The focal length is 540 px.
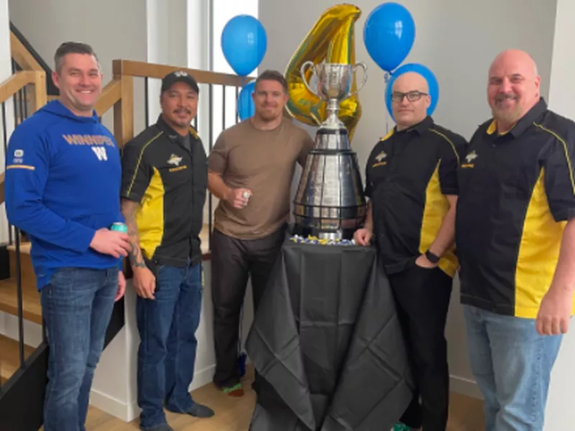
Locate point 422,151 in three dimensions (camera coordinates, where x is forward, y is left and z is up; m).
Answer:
(1.87, -0.47, 0.22)

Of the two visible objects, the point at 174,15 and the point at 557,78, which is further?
the point at 174,15

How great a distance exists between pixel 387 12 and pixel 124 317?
1.59 metres

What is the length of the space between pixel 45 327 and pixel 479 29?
2.11 metres

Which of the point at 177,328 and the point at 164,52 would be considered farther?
the point at 164,52

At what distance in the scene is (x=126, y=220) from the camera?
1.91 metres

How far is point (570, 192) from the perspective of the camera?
1408 mm

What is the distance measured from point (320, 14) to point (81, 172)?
1719 millimetres

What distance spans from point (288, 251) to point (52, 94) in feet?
9.86

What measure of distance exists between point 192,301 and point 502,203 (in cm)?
126

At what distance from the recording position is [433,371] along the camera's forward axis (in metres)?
1.94

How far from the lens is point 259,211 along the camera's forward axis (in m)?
2.30

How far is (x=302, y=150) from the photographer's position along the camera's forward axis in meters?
2.36

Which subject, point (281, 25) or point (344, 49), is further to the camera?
point (281, 25)

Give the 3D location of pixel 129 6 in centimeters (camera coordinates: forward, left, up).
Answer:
(382, 112, 148)

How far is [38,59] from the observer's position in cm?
414

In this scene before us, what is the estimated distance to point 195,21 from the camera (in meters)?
3.76

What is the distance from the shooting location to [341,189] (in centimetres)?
199

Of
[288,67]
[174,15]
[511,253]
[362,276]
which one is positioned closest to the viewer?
[511,253]

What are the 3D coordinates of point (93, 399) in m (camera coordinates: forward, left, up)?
(2.35, 0.84, -0.80)

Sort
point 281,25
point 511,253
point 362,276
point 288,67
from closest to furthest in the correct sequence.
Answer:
point 511,253 → point 362,276 → point 288,67 → point 281,25

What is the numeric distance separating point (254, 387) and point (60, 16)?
340cm

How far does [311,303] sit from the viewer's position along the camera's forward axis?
1945 mm
